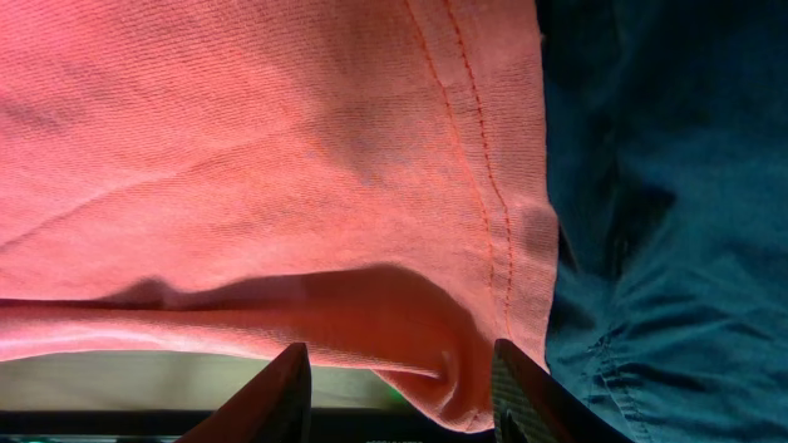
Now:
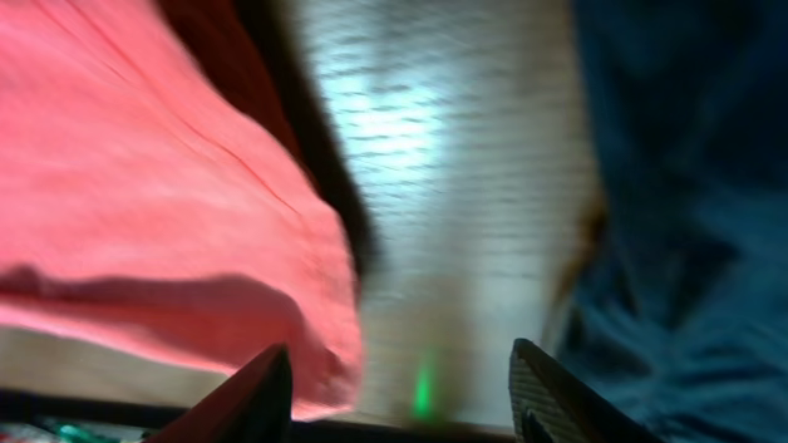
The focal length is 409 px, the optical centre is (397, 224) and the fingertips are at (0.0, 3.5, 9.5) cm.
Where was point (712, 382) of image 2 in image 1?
[657, 330]
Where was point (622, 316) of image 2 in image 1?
[565, 274]
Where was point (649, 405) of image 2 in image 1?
[600, 358]
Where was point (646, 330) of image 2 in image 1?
[586, 283]
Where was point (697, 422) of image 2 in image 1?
[648, 371]
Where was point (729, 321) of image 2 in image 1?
[670, 268]
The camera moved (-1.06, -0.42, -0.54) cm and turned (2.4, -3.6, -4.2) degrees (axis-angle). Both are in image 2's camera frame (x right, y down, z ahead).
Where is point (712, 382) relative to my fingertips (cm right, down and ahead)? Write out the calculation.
Same point in image 1: (657, 330)
Lens distortion: small
Corrected for the turn = (657, 330) rotated by (-2.4, 3.6, 4.2) degrees = (689, 374)
Shift in x = 689 - 712 = -23 px
Pixels from centre = 689 - 397 = 292 px
Depth = (focal length * move right - pixels from centre * move ahead) / shift = (409 * (-1.06) - 292 * (-0.54)) / (-23) = (-433.54 - (-157.68)) / (-23) = -275.86 / (-23) = 12.0 cm
Right of the camera ≈ 9.4 cm
Down from the camera ≈ 4.7 cm
Offset = (right, down, depth) - fingertips = (9.4, 4.7, 12.0) - (0.0, 3.5, 9.5) = (9.4, 1.2, 2.5) cm
Between the fingers? no
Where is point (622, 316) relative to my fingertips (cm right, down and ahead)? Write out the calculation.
Same point in image 1: (565, 274)
Lens distortion: small
Corrected for the turn = (565, 274) rotated by (-2.4, 3.6, 4.2) degrees = (592, 307)
Shift in x = 592 - 622 = -30 px
Pixels from centre = 592 - 397 = 195 px
Depth = (focal length * move right - pixels from centre * move ahead) / shift = (409 * (-1.06) - 195 * (-0.54)) / (-30) = (-433.54 - (-105.3)) / (-30) = -328.24 / (-30) = 10.9 cm
Right of the camera = (x - centre x) * depth / focal length = (622 - 397) * 10.9 / 409 = 6.0 cm
Down from the camera = (y - centre y) * depth / focal length = (316 - 224) * 10.9 / 409 = 2.5 cm
Offset = (right, down, depth) - fingertips = (6.0, 2.5, 10.9) - (0.0, 3.5, 9.5) = (6.0, -1.0, 1.4) cm
Between the fingers? no
